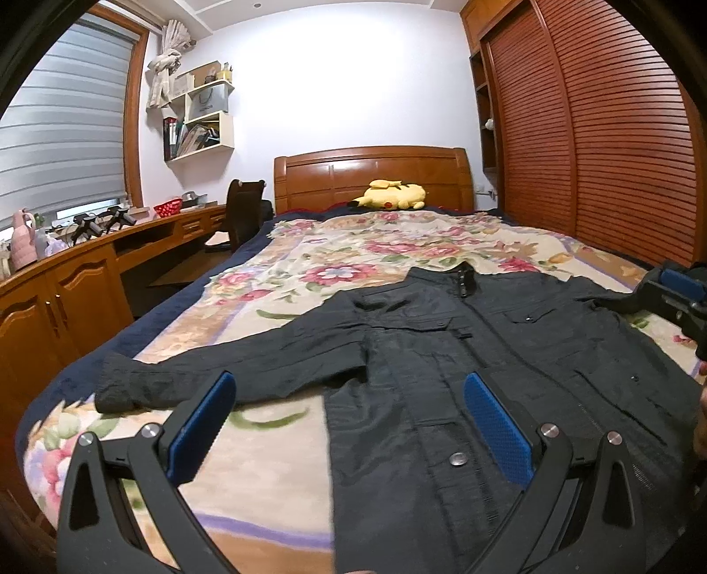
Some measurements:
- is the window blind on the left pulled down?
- yes
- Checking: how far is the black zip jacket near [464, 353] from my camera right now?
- The black zip jacket near [464, 353] sits 34.4 centimetres from the camera.
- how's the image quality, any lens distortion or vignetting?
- The room is evenly lit and fairly clear, but the wide-angle lens bends straight lines and darkens the corners.
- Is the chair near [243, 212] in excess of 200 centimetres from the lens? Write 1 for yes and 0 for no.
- 0
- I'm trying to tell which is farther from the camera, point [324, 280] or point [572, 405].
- Looking at point [324, 280] and point [572, 405], the one further back is point [324, 280].
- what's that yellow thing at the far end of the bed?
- a yellow plush toy
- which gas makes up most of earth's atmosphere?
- nitrogen
